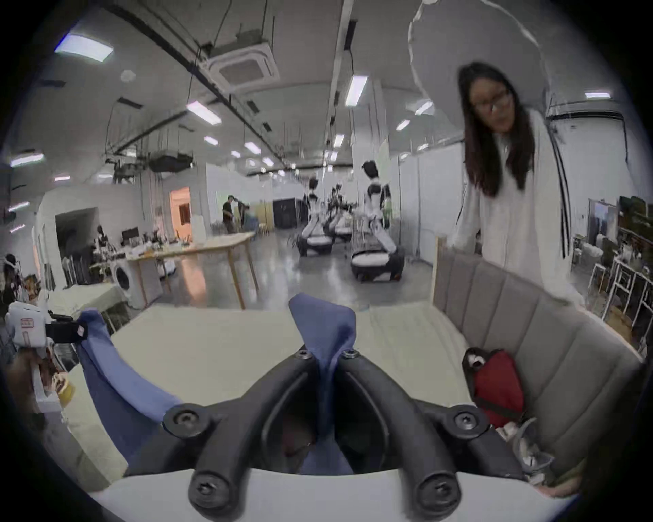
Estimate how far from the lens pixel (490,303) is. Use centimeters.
Depth: 51 centimeters.
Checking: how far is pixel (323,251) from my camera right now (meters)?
That's 3.86 meters.
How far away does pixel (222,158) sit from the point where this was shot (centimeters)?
Maybe 636 centimeters.
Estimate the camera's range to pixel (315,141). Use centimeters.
Roughly 751 centimeters.
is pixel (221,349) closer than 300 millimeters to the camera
nope
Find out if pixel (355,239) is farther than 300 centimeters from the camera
yep
